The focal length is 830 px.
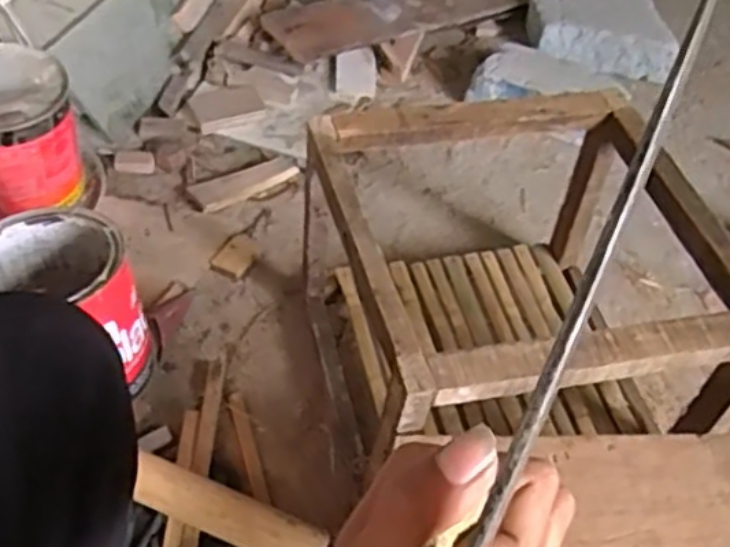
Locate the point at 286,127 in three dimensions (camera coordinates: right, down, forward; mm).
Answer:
(-110, -205, 1168)

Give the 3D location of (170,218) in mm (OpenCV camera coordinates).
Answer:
(-241, -69, 1024)

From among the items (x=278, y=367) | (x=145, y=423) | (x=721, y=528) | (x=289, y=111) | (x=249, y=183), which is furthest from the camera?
(x=289, y=111)

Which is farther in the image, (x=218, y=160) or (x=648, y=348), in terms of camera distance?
(x=218, y=160)

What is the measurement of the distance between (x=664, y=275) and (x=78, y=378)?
81.4 cm

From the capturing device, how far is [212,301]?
95.0 centimetres

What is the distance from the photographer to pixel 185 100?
1176mm

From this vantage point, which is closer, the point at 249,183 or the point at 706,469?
the point at 706,469

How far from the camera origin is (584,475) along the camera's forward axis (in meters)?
0.60

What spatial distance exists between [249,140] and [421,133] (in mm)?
428

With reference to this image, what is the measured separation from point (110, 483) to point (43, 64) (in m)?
0.70

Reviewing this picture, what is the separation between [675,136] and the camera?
3.970 feet

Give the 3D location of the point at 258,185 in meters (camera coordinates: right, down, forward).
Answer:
(-0.140, -0.115, 1.083)

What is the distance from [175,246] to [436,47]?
576mm

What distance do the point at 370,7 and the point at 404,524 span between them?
117.9 cm

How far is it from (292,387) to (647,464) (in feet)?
1.32

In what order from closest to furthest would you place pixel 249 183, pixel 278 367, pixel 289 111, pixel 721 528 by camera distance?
1. pixel 721 528
2. pixel 278 367
3. pixel 249 183
4. pixel 289 111

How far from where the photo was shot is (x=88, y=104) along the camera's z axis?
1077 millimetres

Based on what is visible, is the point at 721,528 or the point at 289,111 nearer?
the point at 721,528

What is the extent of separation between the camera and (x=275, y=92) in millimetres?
1216

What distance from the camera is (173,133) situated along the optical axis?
112.0cm

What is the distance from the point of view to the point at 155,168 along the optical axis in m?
1.08

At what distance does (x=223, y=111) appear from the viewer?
3.870ft
